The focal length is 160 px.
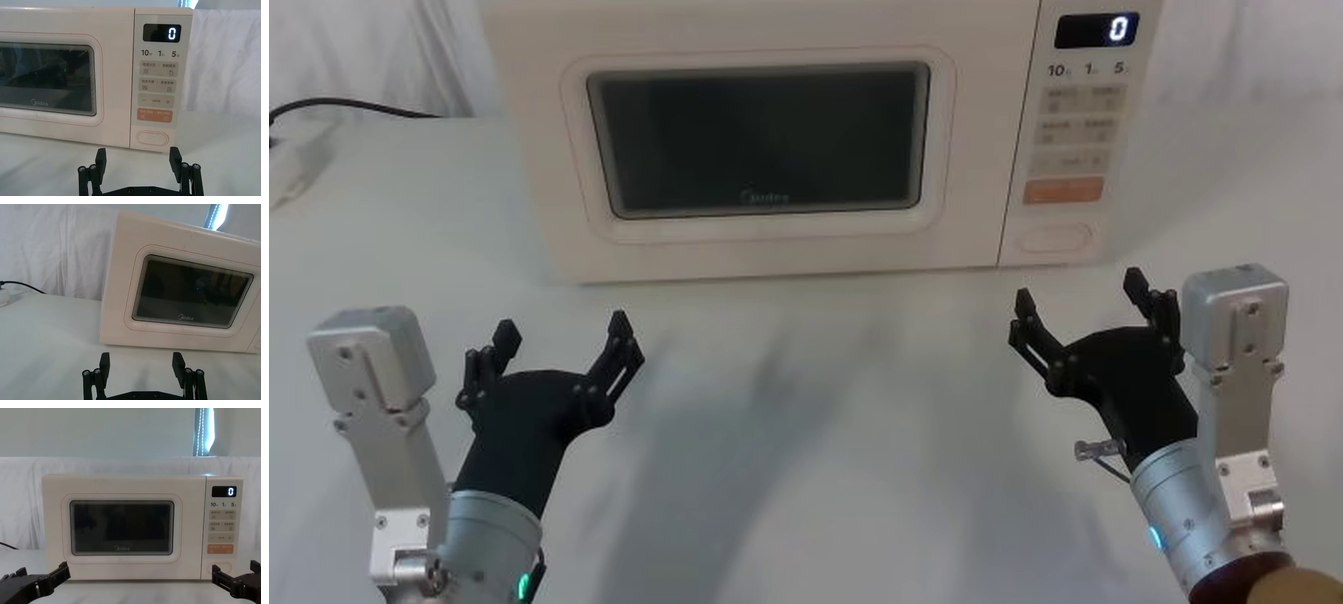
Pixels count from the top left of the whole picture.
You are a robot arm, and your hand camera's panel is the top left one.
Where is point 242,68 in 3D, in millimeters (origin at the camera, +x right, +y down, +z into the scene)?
(360, -96, 510)

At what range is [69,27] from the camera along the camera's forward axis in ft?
0.795

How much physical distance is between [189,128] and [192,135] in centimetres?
3.1

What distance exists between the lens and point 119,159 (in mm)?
295

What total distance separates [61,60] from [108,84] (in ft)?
0.293

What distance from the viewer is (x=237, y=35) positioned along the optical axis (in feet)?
1.575

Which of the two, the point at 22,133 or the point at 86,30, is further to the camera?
the point at 22,133

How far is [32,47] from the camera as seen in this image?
10.43 inches

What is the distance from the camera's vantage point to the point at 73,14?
234 millimetres

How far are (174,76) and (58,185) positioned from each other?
0.240 meters

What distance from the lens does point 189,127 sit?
16.10 inches

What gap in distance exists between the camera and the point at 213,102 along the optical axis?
0.576 m

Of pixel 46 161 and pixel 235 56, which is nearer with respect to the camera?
pixel 46 161

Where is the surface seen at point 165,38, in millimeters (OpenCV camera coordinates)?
(50, -86, 228)

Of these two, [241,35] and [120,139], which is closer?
[120,139]

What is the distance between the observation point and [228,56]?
0.507 m

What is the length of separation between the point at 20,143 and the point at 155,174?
273mm

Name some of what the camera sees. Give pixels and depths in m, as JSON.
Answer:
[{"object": "large plain cream pill-shaped button", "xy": [153, 137], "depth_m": 0.289}, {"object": "flat orange rectangular key", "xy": [155, 115], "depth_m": 0.273}]
